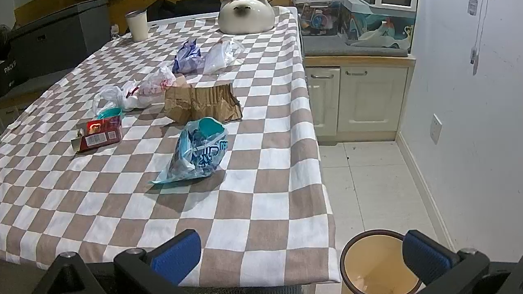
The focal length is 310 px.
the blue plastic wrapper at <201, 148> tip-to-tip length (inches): 3.1
